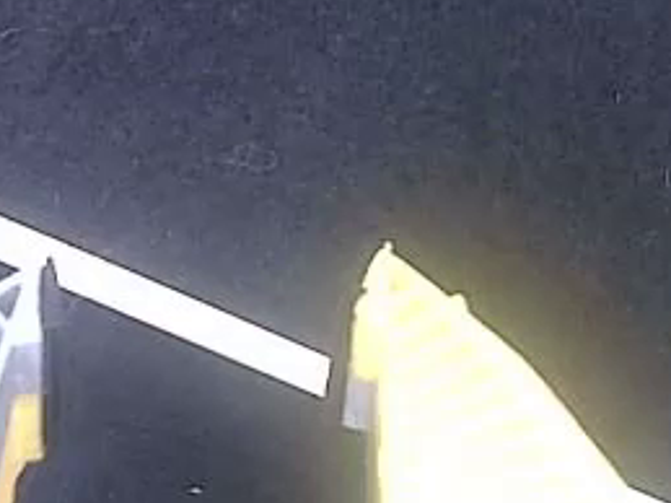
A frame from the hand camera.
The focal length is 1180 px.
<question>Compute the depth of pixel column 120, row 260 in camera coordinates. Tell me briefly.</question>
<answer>Estimated at 16.8 cm.</answer>
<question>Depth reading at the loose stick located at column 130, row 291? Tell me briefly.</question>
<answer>I'd estimate 16.8 cm.</answer>
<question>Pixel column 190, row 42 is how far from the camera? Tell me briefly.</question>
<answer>I'd say 17.2 cm.</answer>
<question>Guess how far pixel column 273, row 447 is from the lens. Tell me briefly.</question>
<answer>Roughly 17.6 cm.</answer>
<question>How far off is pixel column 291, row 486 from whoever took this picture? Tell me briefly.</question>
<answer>Somewhere near 17.7 cm.</answer>
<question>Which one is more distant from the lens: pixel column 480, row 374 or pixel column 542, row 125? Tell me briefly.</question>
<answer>Pixel column 542, row 125 is farther.</answer>
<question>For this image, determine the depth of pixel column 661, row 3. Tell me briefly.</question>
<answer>I'd estimate 20.0 cm.</answer>
